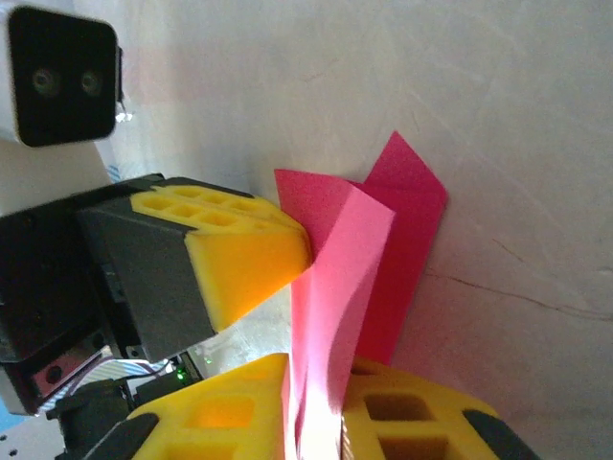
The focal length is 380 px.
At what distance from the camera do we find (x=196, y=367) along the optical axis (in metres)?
0.439

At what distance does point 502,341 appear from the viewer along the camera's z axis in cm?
7.9

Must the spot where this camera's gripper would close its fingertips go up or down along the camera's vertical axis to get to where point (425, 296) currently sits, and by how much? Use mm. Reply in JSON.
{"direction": "up", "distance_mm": 19}

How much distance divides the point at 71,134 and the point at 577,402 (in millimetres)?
163

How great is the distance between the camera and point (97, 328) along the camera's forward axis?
0.472 feet

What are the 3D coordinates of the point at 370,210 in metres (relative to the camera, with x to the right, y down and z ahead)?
(0.017, -0.005, 0.097)

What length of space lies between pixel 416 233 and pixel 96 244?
0.346 ft

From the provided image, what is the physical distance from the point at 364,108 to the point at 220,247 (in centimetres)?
5.7

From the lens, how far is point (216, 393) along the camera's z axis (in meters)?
0.071

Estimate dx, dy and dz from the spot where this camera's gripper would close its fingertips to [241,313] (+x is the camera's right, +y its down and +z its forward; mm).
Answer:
(-21, -9, 28)

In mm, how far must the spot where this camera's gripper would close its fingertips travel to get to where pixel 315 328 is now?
21

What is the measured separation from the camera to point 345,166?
0.350 ft

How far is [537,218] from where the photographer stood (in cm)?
6.6

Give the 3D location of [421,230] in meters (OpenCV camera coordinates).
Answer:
(0.028, 0.000, 0.088)

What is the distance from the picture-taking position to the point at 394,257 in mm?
96

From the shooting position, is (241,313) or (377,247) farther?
(241,313)

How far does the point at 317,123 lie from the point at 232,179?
0.080 meters

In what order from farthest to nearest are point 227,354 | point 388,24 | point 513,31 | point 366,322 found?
1. point 227,354
2. point 366,322
3. point 388,24
4. point 513,31

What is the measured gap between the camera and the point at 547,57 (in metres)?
0.058

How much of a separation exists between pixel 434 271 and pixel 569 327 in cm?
2.9

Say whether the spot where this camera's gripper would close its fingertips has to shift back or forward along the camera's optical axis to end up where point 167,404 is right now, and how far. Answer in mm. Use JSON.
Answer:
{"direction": "back", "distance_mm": 26}

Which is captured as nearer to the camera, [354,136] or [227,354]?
[354,136]

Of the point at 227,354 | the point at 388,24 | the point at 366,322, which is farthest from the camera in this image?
the point at 227,354

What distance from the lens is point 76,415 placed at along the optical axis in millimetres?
374

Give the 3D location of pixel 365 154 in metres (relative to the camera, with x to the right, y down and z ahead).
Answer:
(0.017, -0.020, 0.099)

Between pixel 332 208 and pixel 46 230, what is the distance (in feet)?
0.303

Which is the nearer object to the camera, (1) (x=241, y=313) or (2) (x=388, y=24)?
(2) (x=388, y=24)
